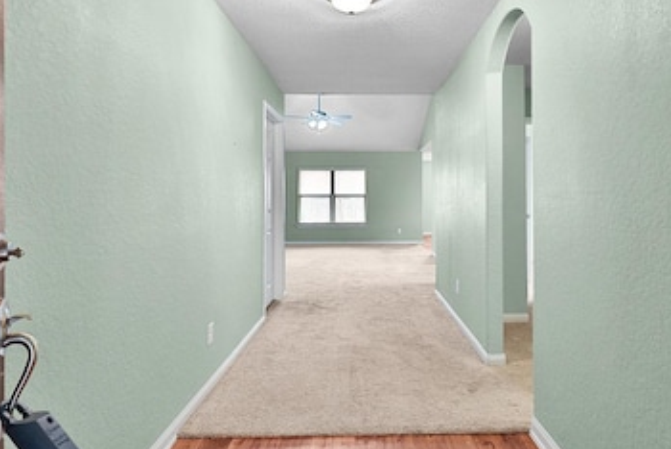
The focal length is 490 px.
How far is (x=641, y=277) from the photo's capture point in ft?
4.65

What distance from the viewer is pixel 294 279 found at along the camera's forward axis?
22.4 feet

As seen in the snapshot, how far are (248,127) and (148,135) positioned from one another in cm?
181

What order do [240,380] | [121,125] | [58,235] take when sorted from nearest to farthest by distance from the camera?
[58,235] → [121,125] → [240,380]

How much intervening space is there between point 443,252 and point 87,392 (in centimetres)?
403

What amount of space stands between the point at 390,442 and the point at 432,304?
2.91 meters

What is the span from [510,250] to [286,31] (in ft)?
9.05

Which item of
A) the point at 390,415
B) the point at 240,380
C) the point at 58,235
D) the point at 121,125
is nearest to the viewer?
the point at 58,235

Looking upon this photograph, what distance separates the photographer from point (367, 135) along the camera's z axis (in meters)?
10.1

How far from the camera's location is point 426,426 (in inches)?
95.9

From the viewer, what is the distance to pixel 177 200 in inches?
94.8

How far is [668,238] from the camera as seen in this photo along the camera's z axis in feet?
4.20

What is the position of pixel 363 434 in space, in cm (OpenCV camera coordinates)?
(14, 100, 241)

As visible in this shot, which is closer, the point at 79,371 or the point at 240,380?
the point at 79,371

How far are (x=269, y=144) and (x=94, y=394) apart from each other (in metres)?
3.48

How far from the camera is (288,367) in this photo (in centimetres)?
334

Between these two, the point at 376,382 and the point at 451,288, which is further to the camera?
the point at 451,288

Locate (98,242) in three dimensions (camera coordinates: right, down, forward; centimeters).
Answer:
(-79, 5, 172)

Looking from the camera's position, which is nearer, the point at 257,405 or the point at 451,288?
the point at 257,405

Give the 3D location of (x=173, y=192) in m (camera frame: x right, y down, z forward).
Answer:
(-0.76, -0.16, 2.36)

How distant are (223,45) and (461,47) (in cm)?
183

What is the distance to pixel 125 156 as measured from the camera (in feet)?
6.20

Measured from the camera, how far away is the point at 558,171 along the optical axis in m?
2.01
